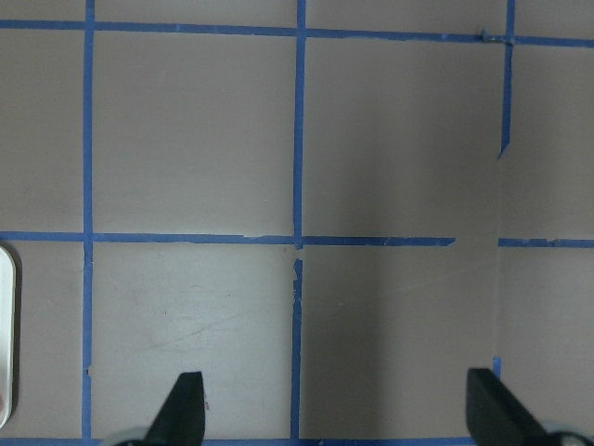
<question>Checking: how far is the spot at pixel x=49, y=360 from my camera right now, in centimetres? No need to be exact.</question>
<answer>50cm</answer>
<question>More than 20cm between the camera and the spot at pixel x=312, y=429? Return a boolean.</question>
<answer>true</answer>
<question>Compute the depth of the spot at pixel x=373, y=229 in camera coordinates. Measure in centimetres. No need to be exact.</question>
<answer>51cm</answer>
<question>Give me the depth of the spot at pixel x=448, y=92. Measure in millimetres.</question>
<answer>509mm</answer>
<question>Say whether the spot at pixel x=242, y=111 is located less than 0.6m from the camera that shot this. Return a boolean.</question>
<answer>true</answer>
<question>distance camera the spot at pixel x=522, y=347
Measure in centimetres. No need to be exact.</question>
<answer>52cm</answer>
